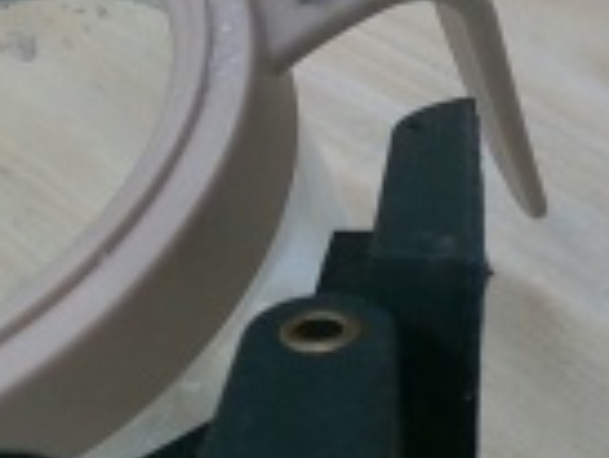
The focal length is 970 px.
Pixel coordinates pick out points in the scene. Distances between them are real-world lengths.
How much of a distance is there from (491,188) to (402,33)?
51 millimetres

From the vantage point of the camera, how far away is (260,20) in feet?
0.360

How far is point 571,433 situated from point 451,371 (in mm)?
98

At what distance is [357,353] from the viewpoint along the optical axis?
2.74 inches

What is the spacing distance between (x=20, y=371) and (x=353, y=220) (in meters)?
0.117

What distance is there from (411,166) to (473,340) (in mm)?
21

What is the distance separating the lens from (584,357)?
0.171 metres

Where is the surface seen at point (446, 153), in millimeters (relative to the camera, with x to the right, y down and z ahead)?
(14, -7, 93)

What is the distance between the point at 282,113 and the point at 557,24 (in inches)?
4.92

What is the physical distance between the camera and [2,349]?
9.2cm

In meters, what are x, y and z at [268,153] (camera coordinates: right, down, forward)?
(-0.003, -0.008, 0.105)

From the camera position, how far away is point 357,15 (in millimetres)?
112

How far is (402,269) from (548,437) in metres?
0.102

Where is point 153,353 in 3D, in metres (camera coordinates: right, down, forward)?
(-0.014, 0.012, 0.098)

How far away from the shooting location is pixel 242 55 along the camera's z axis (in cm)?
10.4

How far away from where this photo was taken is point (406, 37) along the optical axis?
0.224m

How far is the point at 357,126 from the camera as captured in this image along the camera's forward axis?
0.701 ft

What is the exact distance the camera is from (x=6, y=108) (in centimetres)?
24.7
